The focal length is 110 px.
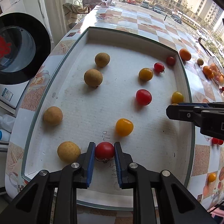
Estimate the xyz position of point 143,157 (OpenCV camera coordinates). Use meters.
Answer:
(0.042, 0.060, 0.128)

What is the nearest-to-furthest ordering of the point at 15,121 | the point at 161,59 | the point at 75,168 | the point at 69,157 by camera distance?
the point at 75,168 → the point at 69,157 → the point at 15,121 → the point at 161,59

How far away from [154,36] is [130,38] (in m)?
0.14

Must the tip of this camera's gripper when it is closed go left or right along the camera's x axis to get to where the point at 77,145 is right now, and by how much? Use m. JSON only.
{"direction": "left", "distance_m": 0.031}

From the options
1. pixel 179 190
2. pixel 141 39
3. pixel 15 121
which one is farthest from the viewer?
pixel 141 39

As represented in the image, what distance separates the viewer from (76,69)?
6.57 inches

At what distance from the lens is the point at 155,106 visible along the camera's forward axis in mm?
157

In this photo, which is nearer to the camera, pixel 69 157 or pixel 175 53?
pixel 69 157

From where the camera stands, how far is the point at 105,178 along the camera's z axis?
0.11m

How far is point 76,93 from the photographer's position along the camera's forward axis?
0.15 m

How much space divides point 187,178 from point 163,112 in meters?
0.11

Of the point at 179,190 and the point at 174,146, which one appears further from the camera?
the point at 174,146

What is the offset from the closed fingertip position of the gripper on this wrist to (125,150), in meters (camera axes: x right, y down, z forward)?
(0.027, 0.006, 0.001)

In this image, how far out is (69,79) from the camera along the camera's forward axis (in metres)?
0.16

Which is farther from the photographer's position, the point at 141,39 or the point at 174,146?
the point at 141,39

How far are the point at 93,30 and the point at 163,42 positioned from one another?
8.34 inches

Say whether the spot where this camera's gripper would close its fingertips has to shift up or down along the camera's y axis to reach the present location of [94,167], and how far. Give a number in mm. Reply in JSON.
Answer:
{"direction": "down", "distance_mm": 26}

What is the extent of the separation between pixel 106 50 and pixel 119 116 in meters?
0.14

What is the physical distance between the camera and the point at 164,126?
5.81 inches

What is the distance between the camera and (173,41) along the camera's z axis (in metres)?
0.27

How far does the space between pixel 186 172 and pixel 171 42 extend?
1.204 ft

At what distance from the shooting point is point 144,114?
0.15 metres

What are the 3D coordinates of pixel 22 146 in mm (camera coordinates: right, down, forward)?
(-138, 51, 114)

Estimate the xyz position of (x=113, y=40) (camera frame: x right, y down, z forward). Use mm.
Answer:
(6, -159, 199)

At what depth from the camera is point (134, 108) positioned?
15.0cm

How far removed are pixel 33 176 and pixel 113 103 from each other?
0.15 metres

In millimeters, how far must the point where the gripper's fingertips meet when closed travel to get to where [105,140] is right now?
7
